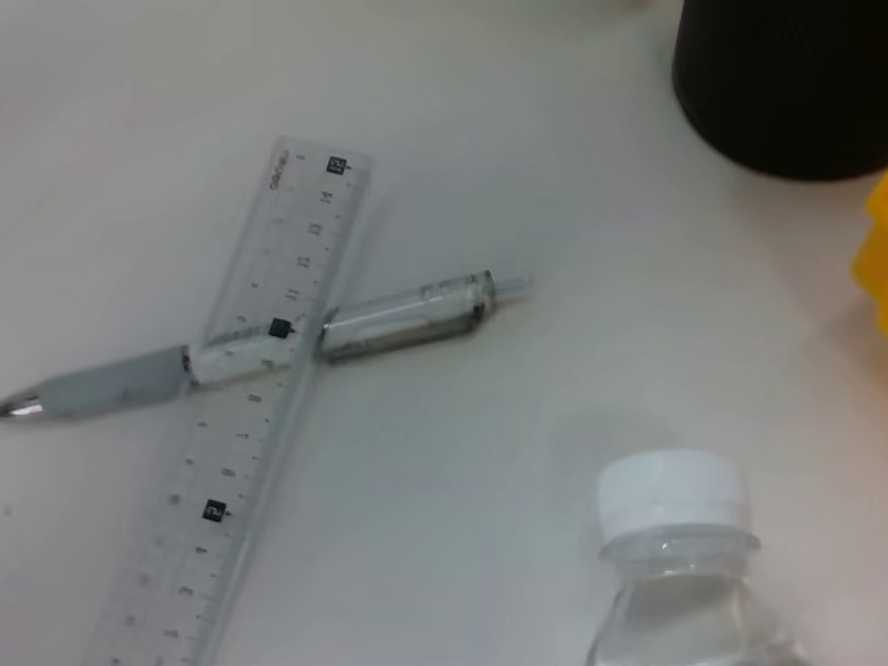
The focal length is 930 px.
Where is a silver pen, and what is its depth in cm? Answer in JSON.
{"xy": [451, 307], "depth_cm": 25.1}
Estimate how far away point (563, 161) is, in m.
0.278
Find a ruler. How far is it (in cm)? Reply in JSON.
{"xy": [161, 625], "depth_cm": 23.0}
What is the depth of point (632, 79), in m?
0.288
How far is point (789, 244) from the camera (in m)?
0.261
